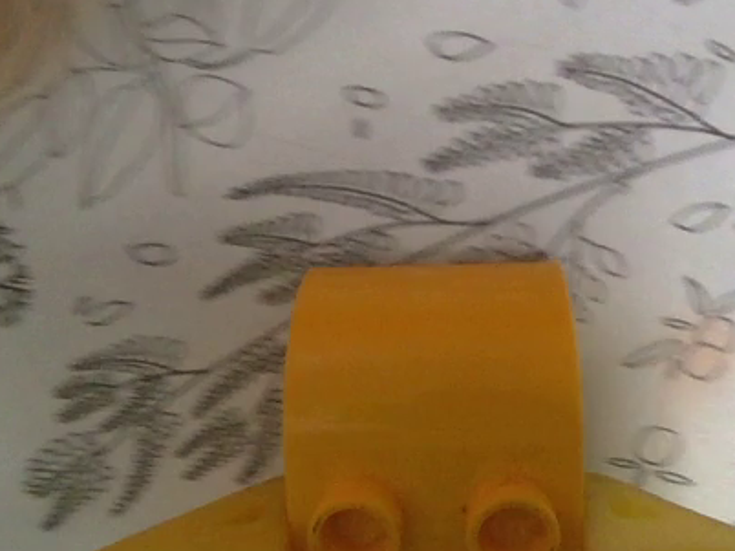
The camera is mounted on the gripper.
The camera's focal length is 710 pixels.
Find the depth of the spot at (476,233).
About 9.0 cm.
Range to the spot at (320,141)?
About 9.0 cm.
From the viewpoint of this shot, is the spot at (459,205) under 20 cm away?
Yep.
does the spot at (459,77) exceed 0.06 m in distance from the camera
Yep.
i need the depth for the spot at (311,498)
About 7.6 cm.
